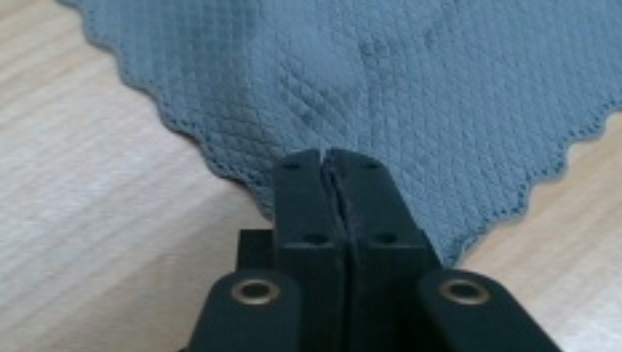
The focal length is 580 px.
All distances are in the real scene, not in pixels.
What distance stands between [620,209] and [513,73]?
37 mm

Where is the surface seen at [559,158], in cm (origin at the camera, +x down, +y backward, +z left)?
(-0.4, -12.8, -5.3)

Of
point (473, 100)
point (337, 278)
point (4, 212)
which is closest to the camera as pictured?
point (337, 278)

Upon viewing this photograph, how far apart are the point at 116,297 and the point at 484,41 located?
98mm

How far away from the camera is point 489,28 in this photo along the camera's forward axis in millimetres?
138

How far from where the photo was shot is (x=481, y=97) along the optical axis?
131 millimetres

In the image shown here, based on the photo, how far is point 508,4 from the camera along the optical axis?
142mm

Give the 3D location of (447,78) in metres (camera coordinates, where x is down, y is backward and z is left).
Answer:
(-0.022, -0.132, -0.030)

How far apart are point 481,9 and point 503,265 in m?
0.062

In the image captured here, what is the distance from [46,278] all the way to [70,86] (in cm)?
4.0

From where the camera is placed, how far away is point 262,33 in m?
0.129

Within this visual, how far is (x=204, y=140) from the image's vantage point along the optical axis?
0.118 m

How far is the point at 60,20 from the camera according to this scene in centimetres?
12.3

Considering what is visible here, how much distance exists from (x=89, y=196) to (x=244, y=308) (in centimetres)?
5.7

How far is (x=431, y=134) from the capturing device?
4.95 inches

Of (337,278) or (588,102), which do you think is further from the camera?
(588,102)

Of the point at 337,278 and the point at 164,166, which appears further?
the point at 164,166

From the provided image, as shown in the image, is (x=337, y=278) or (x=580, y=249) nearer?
(x=337, y=278)

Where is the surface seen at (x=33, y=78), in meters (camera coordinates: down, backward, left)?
(-0.021, -0.117, 0.058)

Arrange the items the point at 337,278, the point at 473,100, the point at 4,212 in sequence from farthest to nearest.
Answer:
the point at 473,100
the point at 4,212
the point at 337,278

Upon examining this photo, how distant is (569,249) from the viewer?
120 mm

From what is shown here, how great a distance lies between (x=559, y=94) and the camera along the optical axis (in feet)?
0.440

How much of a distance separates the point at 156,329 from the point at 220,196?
0.028 m
